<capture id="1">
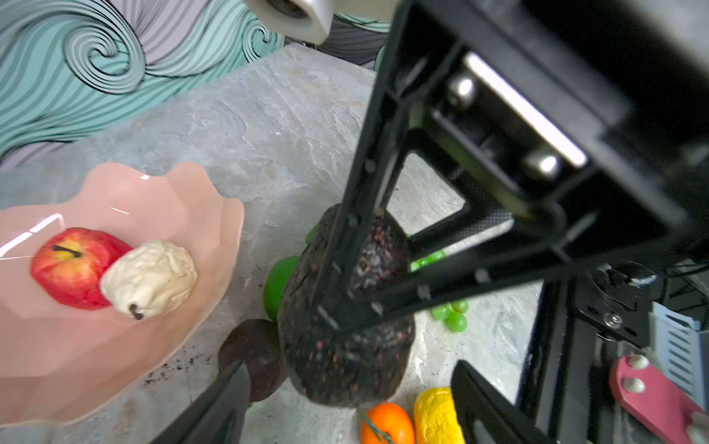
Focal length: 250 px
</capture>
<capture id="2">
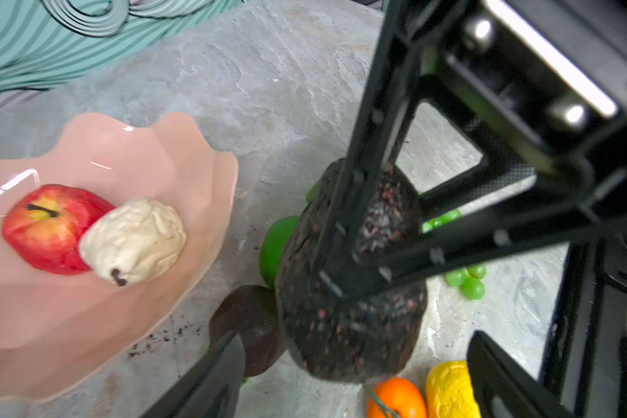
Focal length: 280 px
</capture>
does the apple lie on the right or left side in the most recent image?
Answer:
left
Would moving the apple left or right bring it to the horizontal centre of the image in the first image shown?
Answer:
right
